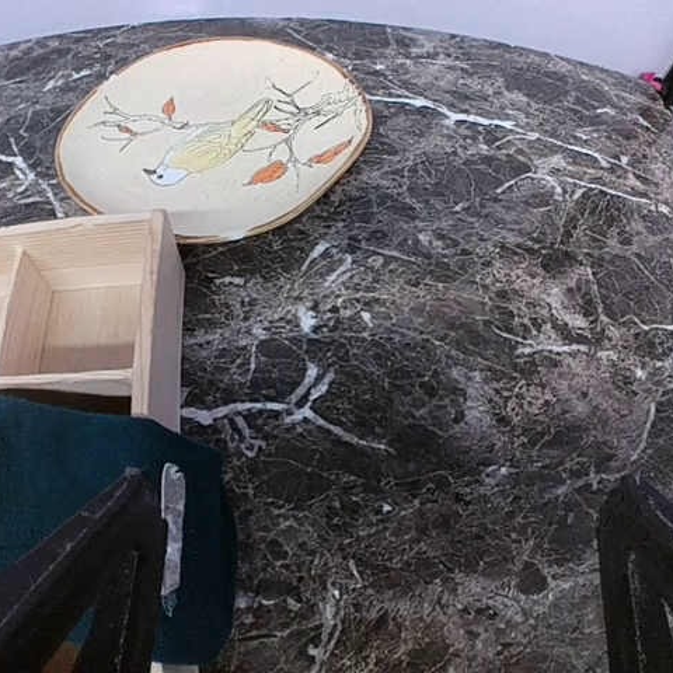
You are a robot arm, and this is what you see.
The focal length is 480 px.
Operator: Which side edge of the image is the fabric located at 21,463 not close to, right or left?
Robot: right
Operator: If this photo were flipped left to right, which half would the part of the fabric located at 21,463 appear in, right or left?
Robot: right
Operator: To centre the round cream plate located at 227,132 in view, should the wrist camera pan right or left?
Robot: left
